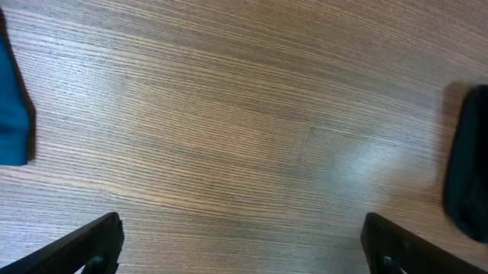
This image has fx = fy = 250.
Forward distance along the gripper's pointing direction, fingertips to the black shirt near column 467, row 167? Measure in millimetres. -> It's 163mm.
Homework: in the wrist camera image, how far above or below the gripper axis is the blue cloth near column 11, row 114? Measure in millimetres. -> Shift 10mm up to line up.
Along the line the hand is pointing, how far ahead of the fingertips does the blue cloth near column 11, row 114 lie? Measure in millimetres. -> 92mm in the pointing direction.
right shift needed to reach the blue cloth near column 11, row 114? -> No
In this picture, the black shirt near column 467, row 167 is left of the gripper or right? -> The black shirt near column 467, row 167? right.
